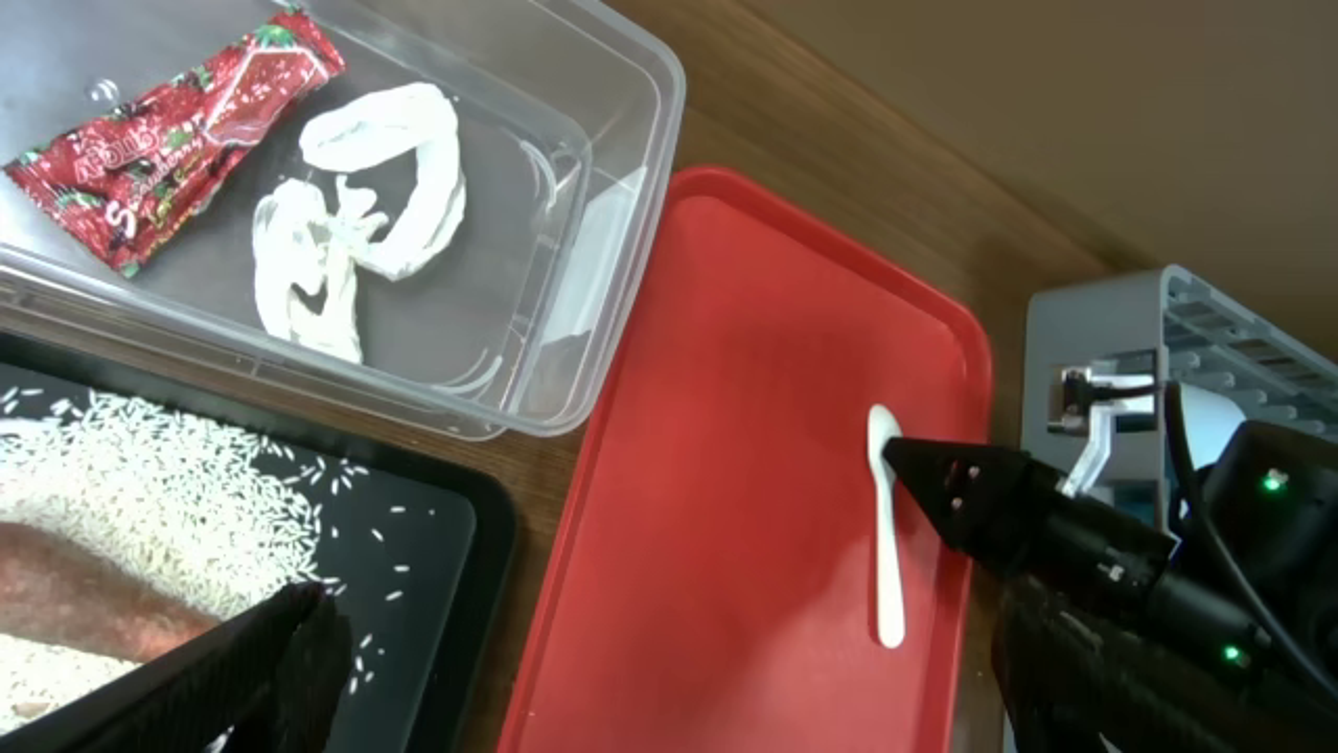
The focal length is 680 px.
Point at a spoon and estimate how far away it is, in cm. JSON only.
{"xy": [887, 534], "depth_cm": 45.2}
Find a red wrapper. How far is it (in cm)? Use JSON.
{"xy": [178, 130], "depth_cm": 28.2}
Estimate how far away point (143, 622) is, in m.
0.259
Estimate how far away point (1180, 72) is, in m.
0.434
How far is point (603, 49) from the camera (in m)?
0.302
